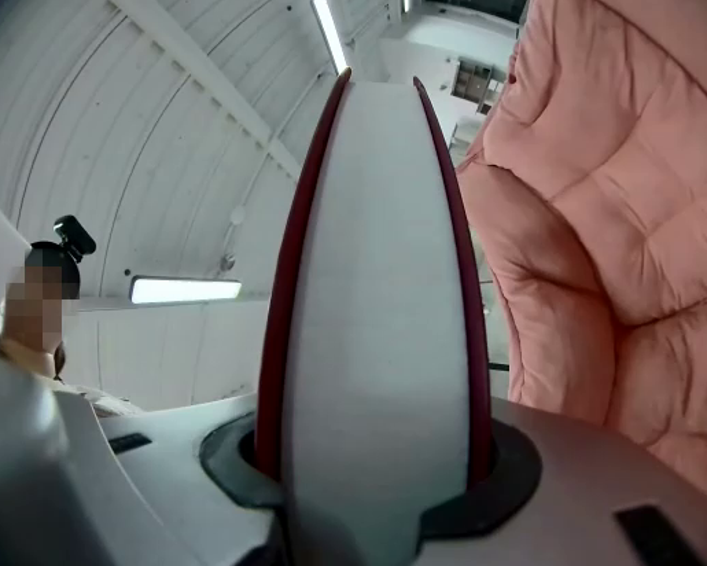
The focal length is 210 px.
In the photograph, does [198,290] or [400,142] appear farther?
[198,290]

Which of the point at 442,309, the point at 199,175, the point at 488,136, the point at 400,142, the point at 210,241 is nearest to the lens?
the point at 442,309

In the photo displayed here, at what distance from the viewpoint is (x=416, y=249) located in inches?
2.98

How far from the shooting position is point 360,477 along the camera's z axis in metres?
0.06

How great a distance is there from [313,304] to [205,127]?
2.37 metres

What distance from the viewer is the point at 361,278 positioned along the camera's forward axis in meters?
0.07

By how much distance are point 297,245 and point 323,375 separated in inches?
1.90

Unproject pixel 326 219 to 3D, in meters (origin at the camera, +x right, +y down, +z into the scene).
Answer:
(-0.011, -0.025, 0.080)

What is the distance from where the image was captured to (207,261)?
216.6 centimetres

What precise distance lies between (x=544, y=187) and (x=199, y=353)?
10.976ft

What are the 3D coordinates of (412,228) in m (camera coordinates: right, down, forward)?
(0.023, -0.022, 0.078)

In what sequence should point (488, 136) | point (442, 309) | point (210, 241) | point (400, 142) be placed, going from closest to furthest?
point (442, 309), point (400, 142), point (488, 136), point (210, 241)

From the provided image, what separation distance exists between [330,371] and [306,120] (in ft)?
11.29

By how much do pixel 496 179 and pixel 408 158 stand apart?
15.76 inches

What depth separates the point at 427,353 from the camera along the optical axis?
0.07 m

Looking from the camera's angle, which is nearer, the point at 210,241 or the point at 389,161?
the point at 389,161

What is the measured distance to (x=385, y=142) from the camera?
9.2cm

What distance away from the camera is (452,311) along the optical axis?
0.07 meters

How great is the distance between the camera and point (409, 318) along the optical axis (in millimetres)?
69

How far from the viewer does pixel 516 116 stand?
230mm

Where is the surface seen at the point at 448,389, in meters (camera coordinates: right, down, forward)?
(0.033, 0.038, 0.063)

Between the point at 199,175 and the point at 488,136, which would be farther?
the point at 199,175

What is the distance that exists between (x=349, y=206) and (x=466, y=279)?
5.5 cm
